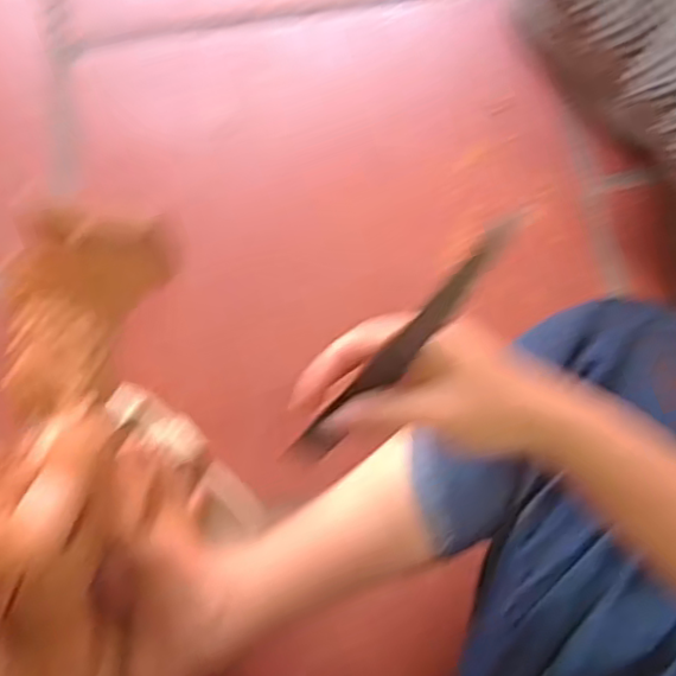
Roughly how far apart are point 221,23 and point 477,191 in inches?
13.15

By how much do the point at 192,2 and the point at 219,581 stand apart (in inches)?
24.34

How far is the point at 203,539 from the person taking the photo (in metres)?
0.60

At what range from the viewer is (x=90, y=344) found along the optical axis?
0.49 metres

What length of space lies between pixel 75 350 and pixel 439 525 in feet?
0.87

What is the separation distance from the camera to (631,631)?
420 millimetres

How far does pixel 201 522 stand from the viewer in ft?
1.98

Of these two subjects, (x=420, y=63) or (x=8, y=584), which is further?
(x=420, y=63)

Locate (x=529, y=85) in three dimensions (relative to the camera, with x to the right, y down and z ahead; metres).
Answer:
(0.201, -0.259, 0.761)

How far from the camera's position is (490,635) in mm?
466

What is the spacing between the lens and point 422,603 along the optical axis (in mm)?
621

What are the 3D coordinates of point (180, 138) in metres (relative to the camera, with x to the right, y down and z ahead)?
(-0.164, -0.210, 0.801)

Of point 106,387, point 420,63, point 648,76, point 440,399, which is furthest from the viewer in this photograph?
point 420,63

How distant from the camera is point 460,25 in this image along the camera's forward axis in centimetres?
78.9

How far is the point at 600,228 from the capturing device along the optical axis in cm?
70.8

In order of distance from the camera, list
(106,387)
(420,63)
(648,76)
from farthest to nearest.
1. (420,63)
2. (106,387)
3. (648,76)

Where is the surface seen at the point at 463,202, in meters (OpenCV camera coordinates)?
(0.135, -0.142, 0.777)

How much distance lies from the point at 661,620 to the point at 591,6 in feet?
1.18

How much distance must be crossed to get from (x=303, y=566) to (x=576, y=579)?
18.3 cm

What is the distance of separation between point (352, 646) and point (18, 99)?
0.68m

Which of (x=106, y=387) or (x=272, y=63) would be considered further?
(x=272, y=63)

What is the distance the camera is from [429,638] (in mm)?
616

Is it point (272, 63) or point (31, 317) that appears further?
point (272, 63)
